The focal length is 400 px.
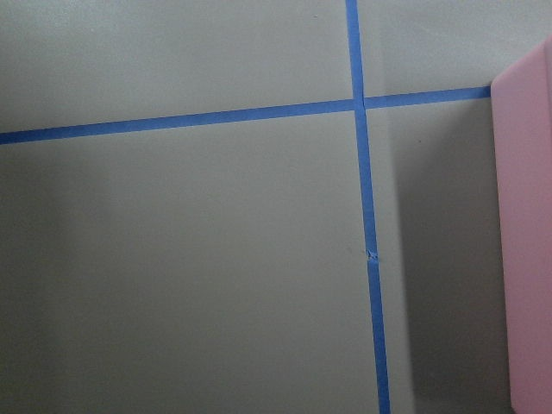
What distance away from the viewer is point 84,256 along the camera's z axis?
1.178 feet

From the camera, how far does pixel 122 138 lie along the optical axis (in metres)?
0.354

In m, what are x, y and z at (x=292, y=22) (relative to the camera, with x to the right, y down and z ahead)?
(0.014, -0.161, 0.346)

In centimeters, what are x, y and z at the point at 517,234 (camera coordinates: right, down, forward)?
(19.2, 2.0, 31.9)

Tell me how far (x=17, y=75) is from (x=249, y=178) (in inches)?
8.85

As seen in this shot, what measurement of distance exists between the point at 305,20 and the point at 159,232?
22.5cm

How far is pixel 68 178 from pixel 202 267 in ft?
0.468

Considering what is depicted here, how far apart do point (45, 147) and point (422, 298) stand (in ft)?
1.179

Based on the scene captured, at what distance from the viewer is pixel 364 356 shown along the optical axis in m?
0.357

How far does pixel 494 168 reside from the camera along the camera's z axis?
348mm

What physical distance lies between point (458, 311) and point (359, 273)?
0.307 ft

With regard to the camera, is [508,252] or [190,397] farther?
[190,397]

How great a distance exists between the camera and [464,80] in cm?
34.5

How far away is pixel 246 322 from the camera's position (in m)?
0.359

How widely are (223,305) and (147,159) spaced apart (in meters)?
0.146

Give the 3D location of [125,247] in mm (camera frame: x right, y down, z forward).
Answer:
(-135, 34, 358)

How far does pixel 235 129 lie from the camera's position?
1.153 ft

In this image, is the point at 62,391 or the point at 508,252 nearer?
the point at 508,252

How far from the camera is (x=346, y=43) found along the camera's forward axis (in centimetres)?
34.6

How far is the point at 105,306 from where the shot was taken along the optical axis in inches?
14.20
